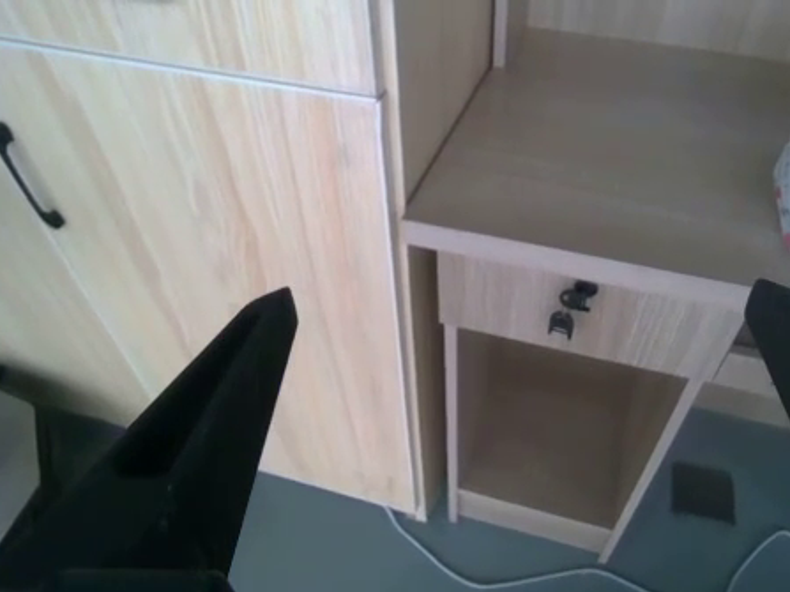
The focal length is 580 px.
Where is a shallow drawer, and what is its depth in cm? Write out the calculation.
Position in the image: (654, 333)
Endpoints: (439, 287), (725, 347)
Size in pixels = sqrt((725 - 439)^2 + (347 - 287)^2) = 292 px
Actual size: about 28.4 cm
Distance from the camera = focal length * actual size / size in pixels = 580 * 28.4 / 292 = 56.4 cm
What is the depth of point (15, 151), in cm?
59.1
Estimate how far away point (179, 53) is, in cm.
46.5
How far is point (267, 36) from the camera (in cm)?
43.6
